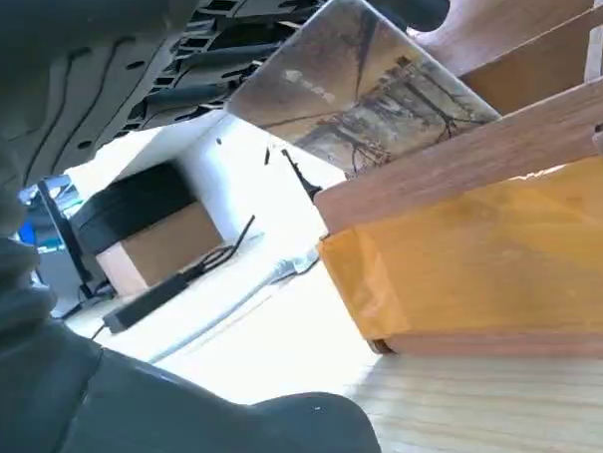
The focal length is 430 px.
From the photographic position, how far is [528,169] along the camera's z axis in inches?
3.52

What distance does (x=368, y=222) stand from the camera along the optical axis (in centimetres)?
13.1

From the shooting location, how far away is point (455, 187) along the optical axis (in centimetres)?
10.4

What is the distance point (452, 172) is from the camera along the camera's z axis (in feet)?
0.337

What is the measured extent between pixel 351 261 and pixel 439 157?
0.052 m

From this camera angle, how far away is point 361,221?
13.3cm

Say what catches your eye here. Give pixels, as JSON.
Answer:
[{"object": "card", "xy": [362, 87]}]

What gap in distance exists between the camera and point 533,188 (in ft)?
0.297

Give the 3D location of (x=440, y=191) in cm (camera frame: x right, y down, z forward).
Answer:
(3.6, -0.9, 10.8)

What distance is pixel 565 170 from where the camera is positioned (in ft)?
0.276

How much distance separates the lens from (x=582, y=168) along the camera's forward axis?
0.081m

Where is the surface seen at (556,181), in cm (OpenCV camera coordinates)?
(5.5, -1.0, 8.6)

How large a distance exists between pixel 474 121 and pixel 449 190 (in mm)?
19
